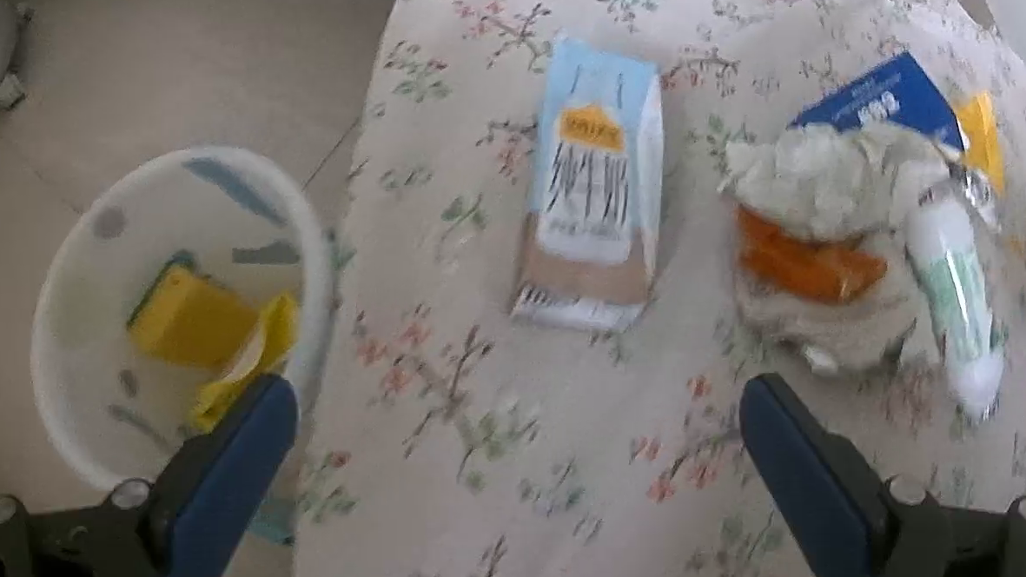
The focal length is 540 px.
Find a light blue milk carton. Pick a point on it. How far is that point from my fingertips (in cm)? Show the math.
Where the fingertips would meet: pixel (516, 370), depth ≈ 13.1 cm
Light blue milk carton: pixel (599, 198), depth ≈ 19.6 cm
Ahead = object depth - fingertip depth = 19.6 - 13.1 = 6.5 cm
Right of the fingertips ≈ 3.1 cm
Down from the fingertips ≈ -4.7 cm
Total distance = √(ahead² + right² + down²) = √(6.5² + 3.1² + (-4.7)²) = 8.6 cm
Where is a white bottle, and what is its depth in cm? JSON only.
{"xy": [958, 301], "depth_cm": 18.6}
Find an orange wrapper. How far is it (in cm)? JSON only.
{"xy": [808, 257], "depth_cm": 20.7}
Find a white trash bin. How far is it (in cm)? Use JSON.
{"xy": [102, 370], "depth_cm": 24.1}
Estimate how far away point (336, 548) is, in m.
0.17
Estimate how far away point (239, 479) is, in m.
0.08
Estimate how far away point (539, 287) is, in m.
0.18
